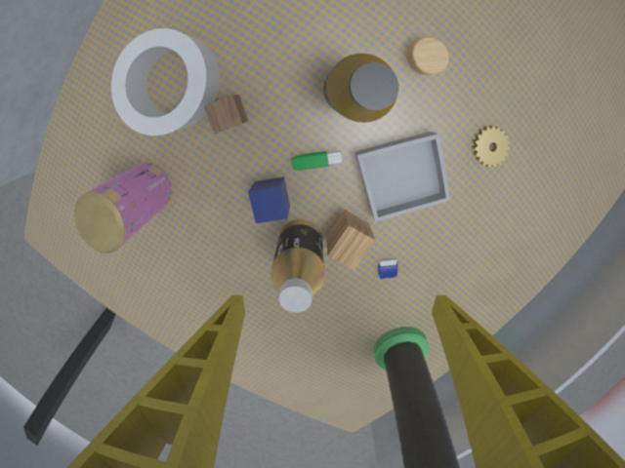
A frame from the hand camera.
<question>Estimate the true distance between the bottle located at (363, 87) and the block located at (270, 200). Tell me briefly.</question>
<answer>My estimate is 18.3 cm.</answer>
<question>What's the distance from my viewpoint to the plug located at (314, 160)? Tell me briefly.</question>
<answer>33.7 cm.</answer>
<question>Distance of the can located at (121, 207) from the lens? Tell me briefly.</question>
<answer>The can located at (121, 207) sits about 25.7 cm away.</answer>
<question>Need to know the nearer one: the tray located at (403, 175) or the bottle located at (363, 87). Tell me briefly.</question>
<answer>The bottle is closer.</answer>
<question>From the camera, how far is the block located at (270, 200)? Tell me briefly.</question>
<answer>About 33.1 cm.</answer>
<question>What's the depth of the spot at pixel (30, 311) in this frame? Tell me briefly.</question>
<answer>Looks like 168.5 cm.</answer>
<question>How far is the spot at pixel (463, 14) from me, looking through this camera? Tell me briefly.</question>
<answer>Roughly 27.0 cm.</answer>
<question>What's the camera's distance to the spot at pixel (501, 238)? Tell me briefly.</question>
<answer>39.2 cm or so.</answer>
